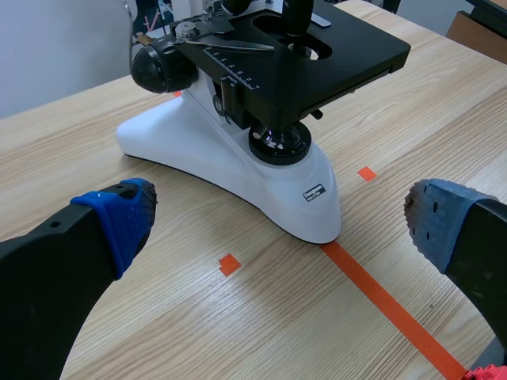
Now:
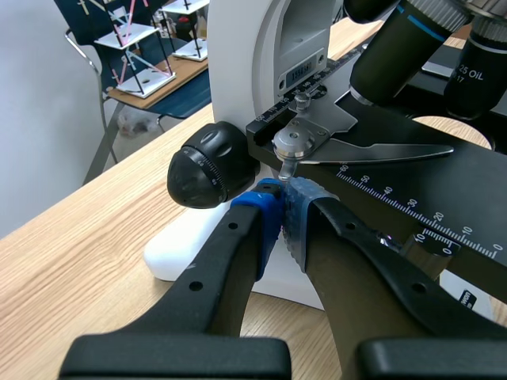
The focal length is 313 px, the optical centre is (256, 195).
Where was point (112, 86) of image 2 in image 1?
[142, 32]
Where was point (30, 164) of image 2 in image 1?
[58, 89]
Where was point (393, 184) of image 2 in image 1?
[229, 58]
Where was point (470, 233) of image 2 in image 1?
[249, 80]
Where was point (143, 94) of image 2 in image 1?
hidden
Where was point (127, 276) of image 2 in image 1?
[103, 151]
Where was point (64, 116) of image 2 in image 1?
[96, 53]
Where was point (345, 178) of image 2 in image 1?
[206, 52]
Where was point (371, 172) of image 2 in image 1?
[222, 51]
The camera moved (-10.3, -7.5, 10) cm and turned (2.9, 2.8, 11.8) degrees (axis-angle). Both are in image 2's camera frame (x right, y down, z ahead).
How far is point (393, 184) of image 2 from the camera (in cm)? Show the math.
In image 1: (229, 58)
Lens distortion: small
Corrected for the turn = (229, 58) rotated by (-2.9, -2.8, -11.8) degrees = (189, 85)
Disparity in x = 189 - 393 = -204 px
Pixels from centre = 189 - 256 = -67 px
Depth = (focal length * move right - pixels from centre * move ahead) / disparity = (313 * (-10.3) - (-67) * 10) / (-204) = (-3223.9 - (-670)) / (-204) = -2553.9 / (-204) = 12.5 cm
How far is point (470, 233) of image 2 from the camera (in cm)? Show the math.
In image 1: (249, 80)
Lens distortion: small
Corrected for the turn = (249, 80) rotated by (-2.9, -2.8, -11.8) degrees = (213, 102)
Disparity in x = 213 - 470 = -257 px
Pixels from centre = 213 - 256 = -43 px
Depth = (focal length * move right - pixels from centre * move ahead) / disparity = (313 * (-10.3) - (-43) * 10) / (-257) = (-3223.9 - (-430)) / (-257) = -2793.9 / (-257) = 10.9 cm
